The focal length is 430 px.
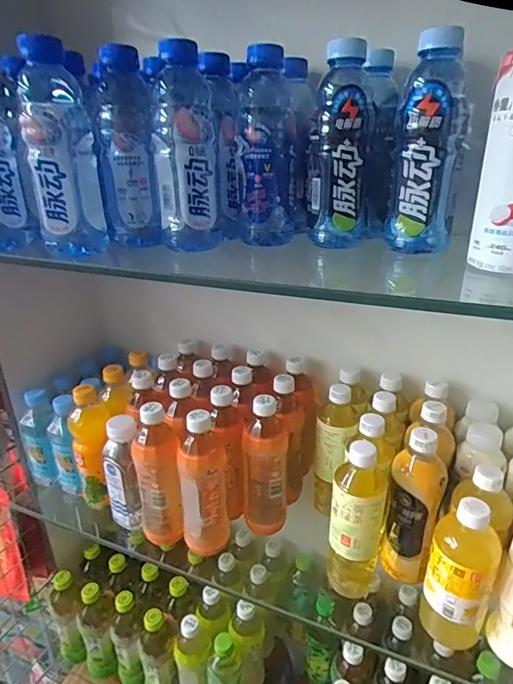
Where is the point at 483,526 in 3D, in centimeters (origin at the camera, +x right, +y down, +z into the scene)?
(23.6, 19.1, 45.1)

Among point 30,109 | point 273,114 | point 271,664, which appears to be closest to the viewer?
point 30,109

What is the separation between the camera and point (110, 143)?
1.581 ft

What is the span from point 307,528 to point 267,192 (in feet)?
2.210

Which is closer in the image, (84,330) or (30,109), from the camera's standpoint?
(30,109)

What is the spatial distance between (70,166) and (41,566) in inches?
32.19

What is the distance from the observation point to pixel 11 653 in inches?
45.95

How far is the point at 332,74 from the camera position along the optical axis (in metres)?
0.454

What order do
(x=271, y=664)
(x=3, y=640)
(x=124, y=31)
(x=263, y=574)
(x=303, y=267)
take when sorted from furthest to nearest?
(x=3, y=640) > (x=271, y=664) > (x=263, y=574) > (x=124, y=31) > (x=303, y=267)

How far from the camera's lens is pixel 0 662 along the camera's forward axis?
1.156 m

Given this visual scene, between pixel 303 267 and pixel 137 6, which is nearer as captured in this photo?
pixel 303 267

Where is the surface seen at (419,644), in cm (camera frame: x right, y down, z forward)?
(26.8, 49.5, 71.3)

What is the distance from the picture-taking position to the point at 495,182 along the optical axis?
377 mm

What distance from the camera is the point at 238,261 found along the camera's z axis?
0.543 meters

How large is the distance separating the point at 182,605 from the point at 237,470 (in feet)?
1.240

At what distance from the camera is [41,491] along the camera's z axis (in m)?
0.771

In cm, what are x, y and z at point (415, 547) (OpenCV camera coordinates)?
(19.9, 25.7, 54.4)

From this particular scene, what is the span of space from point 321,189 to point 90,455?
0.501 metres

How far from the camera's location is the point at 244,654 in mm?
743

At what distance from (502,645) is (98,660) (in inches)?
29.23

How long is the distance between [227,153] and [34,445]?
21.64 inches

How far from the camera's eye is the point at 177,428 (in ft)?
2.061

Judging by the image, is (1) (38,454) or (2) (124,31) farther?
(1) (38,454)
